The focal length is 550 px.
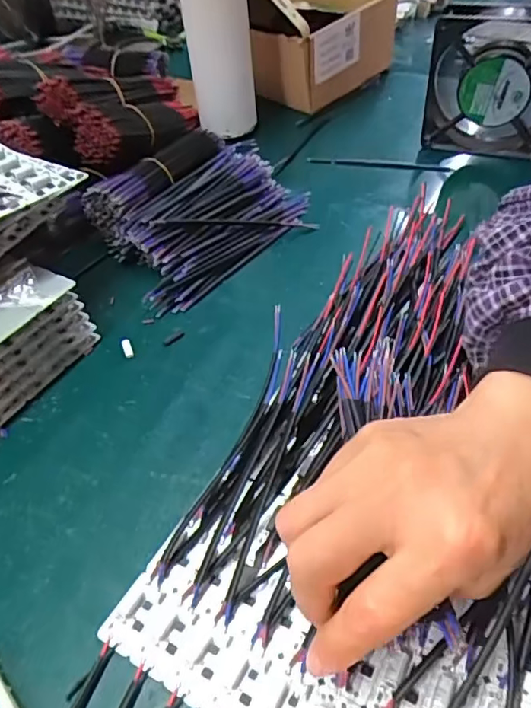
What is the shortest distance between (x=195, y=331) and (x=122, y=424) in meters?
0.091

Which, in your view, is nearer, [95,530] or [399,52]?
[95,530]

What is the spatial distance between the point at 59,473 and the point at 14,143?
29.8cm

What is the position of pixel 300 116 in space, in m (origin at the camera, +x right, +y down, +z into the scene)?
(0.039, -0.270, 0.621)

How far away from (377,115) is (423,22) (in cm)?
34.8

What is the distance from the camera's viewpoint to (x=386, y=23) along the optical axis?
2.041 feet

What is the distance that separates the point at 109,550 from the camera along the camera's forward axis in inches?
11.27

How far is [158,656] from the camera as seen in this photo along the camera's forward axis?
245 mm

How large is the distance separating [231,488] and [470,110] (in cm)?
42.7

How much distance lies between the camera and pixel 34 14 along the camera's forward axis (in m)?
0.790

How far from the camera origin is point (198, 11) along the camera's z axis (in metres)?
0.521

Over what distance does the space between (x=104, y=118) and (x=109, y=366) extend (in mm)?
221

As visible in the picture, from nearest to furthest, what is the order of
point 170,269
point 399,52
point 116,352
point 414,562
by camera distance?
point 414,562
point 116,352
point 170,269
point 399,52

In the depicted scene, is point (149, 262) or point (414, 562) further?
point (149, 262)

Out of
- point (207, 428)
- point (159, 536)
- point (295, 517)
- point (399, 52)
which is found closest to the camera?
point (295, 517)

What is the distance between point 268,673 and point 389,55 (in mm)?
666

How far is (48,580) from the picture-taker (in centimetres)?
27.5

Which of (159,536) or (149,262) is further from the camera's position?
(149,262)

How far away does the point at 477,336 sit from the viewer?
0.943 feet

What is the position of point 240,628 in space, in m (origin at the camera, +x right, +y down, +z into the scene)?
(-0.012, 0.126, 0.251)

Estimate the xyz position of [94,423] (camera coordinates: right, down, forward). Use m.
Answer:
(-0.108, 0.044, 0.344)

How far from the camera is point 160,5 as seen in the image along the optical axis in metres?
0.833

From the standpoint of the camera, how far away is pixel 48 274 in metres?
0.370
